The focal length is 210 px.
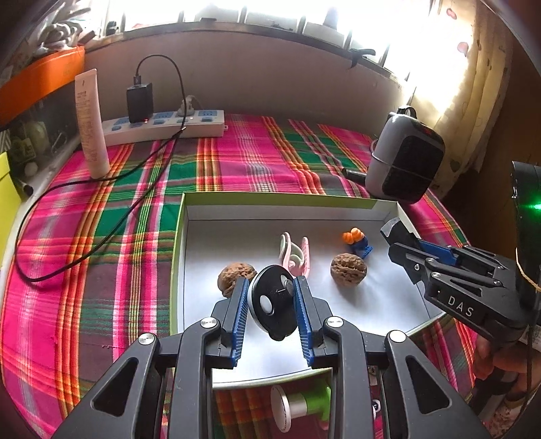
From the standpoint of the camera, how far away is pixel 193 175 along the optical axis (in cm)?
23.3

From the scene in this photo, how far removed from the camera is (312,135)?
0.395 m

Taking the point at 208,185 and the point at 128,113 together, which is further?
the point at 128,113

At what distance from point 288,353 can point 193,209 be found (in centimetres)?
14.3

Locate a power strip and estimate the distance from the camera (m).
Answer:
(163,126), 0.270 m

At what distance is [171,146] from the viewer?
0.896 ft

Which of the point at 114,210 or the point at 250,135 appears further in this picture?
the point at 250,135

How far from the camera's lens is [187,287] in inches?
5.74

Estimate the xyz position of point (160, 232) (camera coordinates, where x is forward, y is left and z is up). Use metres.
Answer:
(0.173, 0.102, -0.003)

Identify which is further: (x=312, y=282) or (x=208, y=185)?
(x=208, y=185)

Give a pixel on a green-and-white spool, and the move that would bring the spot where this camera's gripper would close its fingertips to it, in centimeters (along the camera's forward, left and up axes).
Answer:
(300, 403), offset (-4.3, -1.7, -6.6)

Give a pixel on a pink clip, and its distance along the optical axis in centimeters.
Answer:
(296, 254), 17.3 centimeters

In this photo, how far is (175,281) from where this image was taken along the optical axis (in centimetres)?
12.0

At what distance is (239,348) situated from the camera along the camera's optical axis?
7.3 cm

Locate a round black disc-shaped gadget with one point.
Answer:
(274, 304)

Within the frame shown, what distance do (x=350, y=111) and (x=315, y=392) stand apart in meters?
0.631

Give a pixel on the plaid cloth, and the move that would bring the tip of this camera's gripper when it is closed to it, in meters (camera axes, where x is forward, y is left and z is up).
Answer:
[100,233], offset (0.025, 0.168, 0.030)

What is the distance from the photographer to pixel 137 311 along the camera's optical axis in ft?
0.408

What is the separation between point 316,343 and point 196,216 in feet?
0.502

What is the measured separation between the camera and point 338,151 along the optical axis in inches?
14.48

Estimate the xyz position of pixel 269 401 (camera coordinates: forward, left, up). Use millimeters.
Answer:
(104, 0, -115)

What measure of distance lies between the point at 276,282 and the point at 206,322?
46mm

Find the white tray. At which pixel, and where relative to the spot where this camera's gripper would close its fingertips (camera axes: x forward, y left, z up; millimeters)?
(250,212), offset (63, 18, 51)
